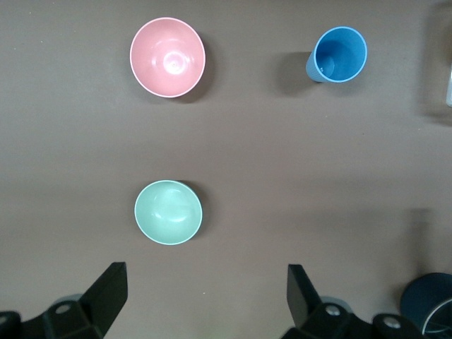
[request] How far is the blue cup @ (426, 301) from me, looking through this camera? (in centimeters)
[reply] Looks like 54.5 cm.
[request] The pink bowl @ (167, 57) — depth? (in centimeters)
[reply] 52.4 cm or so.
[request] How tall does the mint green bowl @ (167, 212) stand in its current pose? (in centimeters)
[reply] Its top is 3.5 cm up.
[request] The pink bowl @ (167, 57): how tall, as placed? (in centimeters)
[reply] It stands 4.6 cm high.
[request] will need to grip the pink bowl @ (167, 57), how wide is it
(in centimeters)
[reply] I'd put it at 13.4 cm.
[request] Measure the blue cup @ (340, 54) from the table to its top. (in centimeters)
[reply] It's 9.4 cm tall.
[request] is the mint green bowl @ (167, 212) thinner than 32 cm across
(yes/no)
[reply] Yes
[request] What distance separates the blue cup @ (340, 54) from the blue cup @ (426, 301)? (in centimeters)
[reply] I get 51.6 cm.
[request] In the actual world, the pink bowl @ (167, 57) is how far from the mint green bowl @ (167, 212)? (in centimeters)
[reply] I'd say 31.5 cm.
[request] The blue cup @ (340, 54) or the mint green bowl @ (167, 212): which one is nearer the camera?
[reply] I'd say the blue cup.
